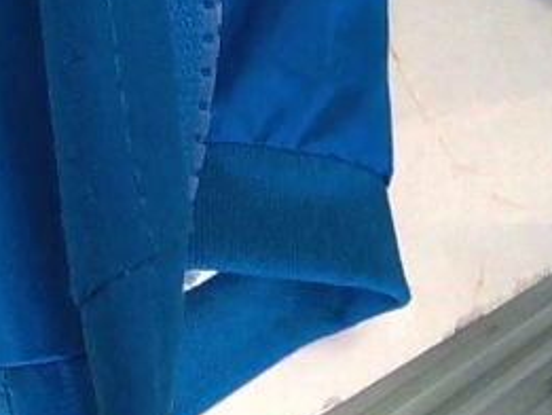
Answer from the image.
- When you look at this photo, can you tell me which of the two, the surface at (x=462, y=157) or the ribbed blue hem located at (x=290, y=223), is positioned farther away from the camera that took it? Use a full sentence.
- Between the surface at (x=462, y=157) and the ribbed blue hem located at (x=290, y=223), the object deeper in the scene is the surface at (x=462, y=157).
- When you look at this photo, can you tell me which of the two, the surface at (x=227, y=155) or the surface at (x=121, y=145), is positioned farther away from the camera that took it? Use a full sentence.
- Between the surface at (x=227, y=155) and the surface at (x=121, y=145), the object deeper in the scene is the surface at (x=227, y=155).
- When you look at this photo, can you tell me which of the two, the surface at (x=132, y=60) or the surface at (x=328, y=159), is positioned farther away from the camera that took it? Use a full sentence.
- Between the surface at (x=132, y=60) and the surface at (x=328, y=159), the object deeper in the scene is the surface at (x=328, y=159).
- How far into the scene is the surface at (x=498, y=369), counting from the camera (mm)? Use a full sentence.
- The camera is separated from the surface at (x=498, y=369) by 385 mm.
